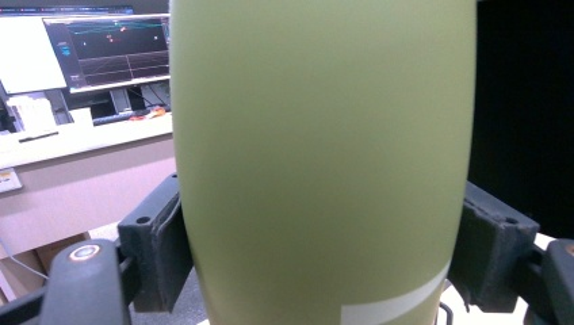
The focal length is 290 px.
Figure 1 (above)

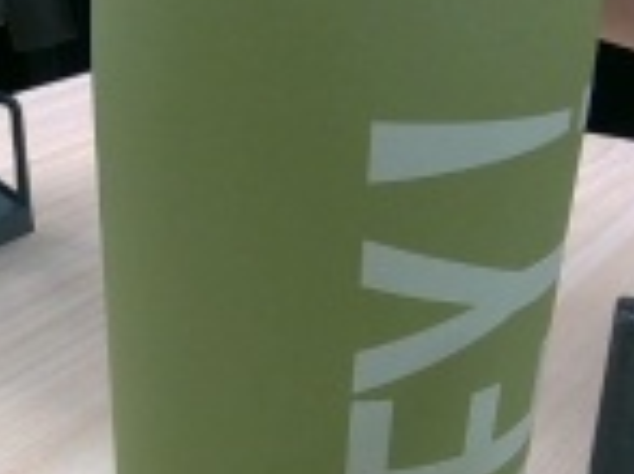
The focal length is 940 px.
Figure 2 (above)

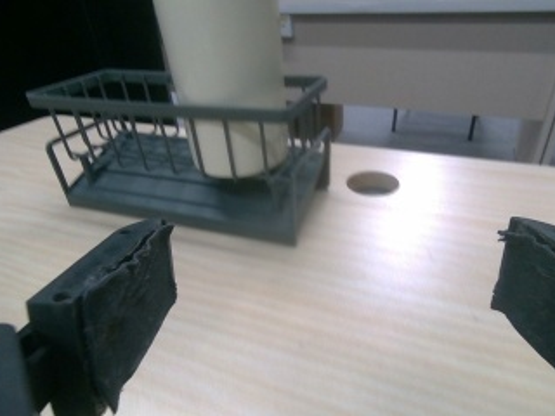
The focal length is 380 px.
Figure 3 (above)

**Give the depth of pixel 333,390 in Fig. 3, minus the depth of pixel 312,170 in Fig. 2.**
0.07 m

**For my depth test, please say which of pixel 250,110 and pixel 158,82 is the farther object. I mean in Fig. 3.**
pixel 158,82

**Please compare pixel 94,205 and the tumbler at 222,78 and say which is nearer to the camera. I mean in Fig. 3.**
the tumbler at 222,78

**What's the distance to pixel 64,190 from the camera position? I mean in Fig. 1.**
1.22 m

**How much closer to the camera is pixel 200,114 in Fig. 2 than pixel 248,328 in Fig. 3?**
0.11 m

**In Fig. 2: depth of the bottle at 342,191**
0.11 m

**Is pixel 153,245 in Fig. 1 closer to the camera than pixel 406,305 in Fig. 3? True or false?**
true

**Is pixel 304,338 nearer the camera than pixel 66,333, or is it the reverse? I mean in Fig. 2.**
pixel 304,338

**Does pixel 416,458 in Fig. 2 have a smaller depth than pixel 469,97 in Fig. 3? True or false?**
true

